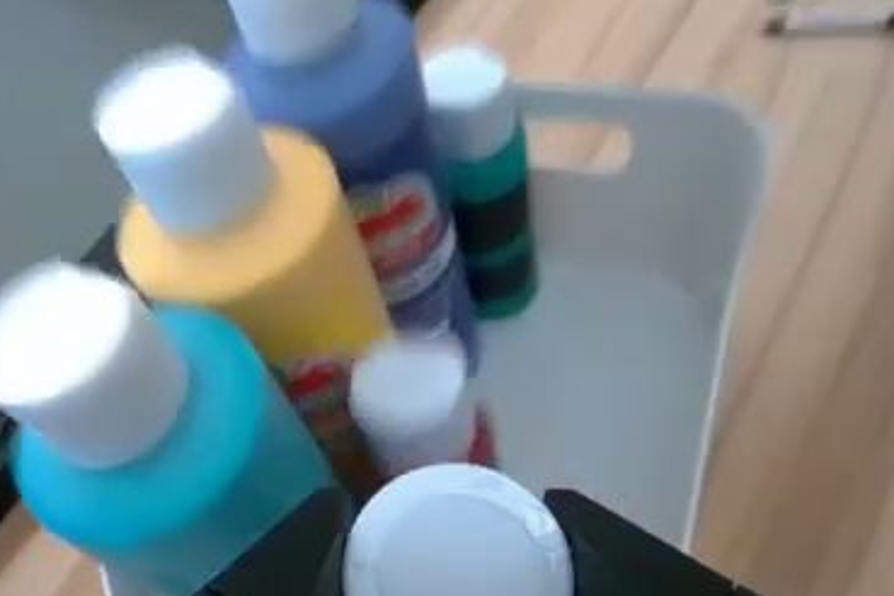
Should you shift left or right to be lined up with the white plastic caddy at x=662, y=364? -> Right.
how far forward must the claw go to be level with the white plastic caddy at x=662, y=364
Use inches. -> Approx. 6.6 inches.
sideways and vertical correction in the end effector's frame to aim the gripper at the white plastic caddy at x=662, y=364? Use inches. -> Right by 3.5 inches; down by 1.1 inches.
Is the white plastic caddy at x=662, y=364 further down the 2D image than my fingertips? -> No.
